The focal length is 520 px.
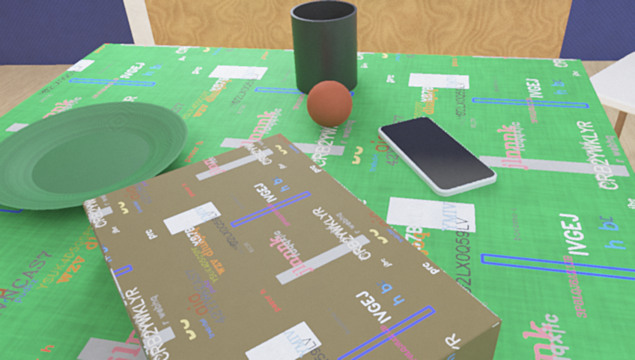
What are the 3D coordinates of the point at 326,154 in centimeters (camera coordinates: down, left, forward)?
(-2.9, -1.1, 60.9)

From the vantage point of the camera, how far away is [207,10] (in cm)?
106.7

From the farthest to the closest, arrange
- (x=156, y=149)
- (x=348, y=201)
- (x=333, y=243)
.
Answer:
(x=156, y=149)
(x=348, y=201)
(x=333, y=243)

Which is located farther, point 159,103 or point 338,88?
point 159,103

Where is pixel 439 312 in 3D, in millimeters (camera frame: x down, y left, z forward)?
(84, -78, 334)

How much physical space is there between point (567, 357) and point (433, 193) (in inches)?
8.19

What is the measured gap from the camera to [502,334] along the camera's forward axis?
394mm

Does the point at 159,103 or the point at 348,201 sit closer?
the point at 348,201

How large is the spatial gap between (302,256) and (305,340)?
0.243 feet

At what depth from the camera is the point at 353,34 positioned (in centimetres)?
70.0

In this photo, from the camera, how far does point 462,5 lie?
0.957 meters

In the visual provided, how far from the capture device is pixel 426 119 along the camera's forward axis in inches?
25.48

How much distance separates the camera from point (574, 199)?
0.520m

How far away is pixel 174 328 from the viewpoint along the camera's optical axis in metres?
0.335

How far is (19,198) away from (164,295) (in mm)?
282

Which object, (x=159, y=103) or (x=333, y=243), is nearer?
(x=333, y=243)

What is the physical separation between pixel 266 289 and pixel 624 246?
325 mm

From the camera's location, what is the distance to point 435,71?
779 millimetres

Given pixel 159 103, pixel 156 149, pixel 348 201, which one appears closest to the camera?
pixel 348 201

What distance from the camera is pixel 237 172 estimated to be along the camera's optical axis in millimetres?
475

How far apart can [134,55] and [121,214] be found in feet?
1.763

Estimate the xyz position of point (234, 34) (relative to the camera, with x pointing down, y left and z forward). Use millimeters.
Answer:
(-300, 172, 1085)

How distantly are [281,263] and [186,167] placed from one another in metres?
0.162
